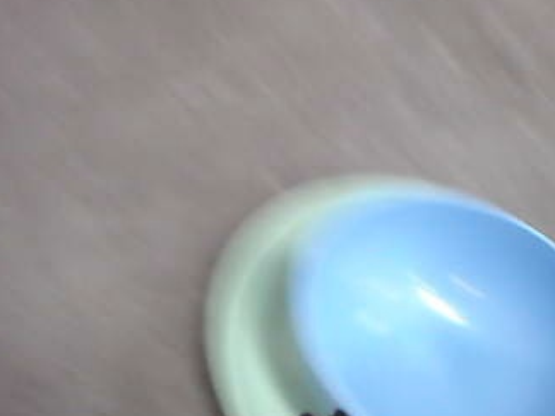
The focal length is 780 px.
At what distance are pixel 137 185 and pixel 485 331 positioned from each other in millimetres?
186

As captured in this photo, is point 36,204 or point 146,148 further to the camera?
point 146,148

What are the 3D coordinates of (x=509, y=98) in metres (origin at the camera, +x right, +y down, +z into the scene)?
(0.155, -0.073, 0.516)

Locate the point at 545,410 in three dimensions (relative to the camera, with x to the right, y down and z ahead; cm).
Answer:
(11.4, 8.6, 32.1)

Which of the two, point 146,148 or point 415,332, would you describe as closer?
point 415,332

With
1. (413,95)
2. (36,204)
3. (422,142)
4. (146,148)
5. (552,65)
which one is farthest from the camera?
(552,65)

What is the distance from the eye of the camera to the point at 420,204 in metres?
0.336

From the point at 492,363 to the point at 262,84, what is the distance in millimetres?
225

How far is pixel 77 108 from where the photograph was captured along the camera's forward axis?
0.432 meters

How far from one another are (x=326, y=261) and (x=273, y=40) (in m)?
0.238

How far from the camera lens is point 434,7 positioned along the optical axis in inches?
22.94

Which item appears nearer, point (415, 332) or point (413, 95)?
point (415, 332)

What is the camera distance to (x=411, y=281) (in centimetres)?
35.0

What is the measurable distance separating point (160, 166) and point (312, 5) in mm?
203

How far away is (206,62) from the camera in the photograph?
48.3 centimetres

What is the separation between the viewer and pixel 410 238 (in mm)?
341

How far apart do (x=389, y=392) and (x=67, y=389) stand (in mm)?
132

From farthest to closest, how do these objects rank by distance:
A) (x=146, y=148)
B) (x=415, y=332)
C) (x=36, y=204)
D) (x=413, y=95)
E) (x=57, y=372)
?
(x=413, y=95) → (x=146, y=148) → (x=36, y=204) → (x=415, y=332) → (x=57, y=372)

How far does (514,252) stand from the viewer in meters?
0.340

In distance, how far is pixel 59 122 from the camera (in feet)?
1.385

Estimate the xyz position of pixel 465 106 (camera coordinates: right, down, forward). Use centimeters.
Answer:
(12.1, -6.5, 50.1)

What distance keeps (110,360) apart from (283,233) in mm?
95

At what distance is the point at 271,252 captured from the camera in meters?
0.353
